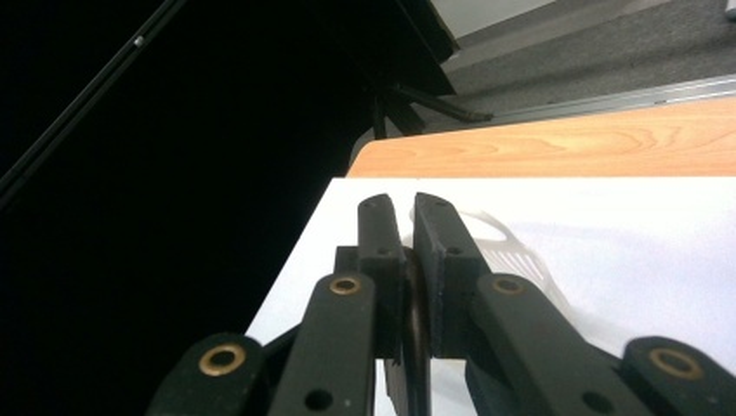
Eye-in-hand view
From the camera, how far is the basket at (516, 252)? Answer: The camera is 26.5 centimetres from the basket at (516, 252).
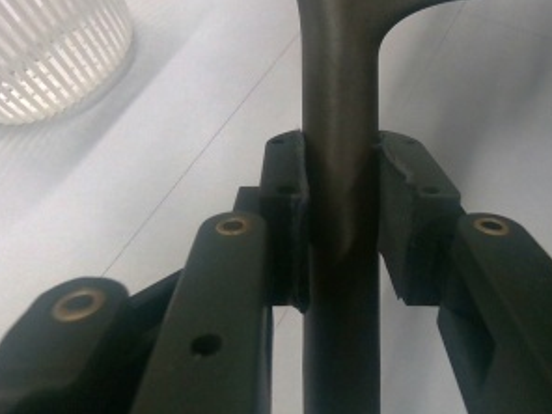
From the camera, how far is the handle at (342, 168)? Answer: The camera is 10.1 centimetres from the handle at (342, 168).
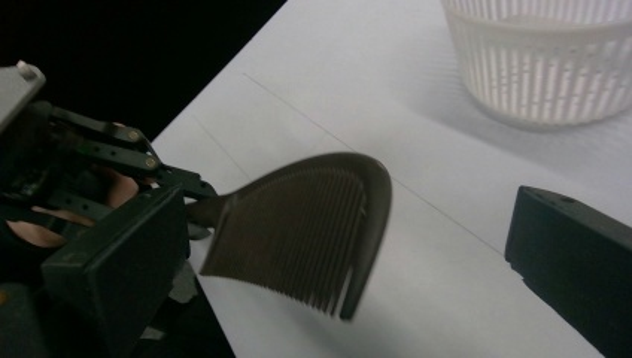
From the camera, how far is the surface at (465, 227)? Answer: The camera is 23.2 centimetres from the surface at (465, 227).
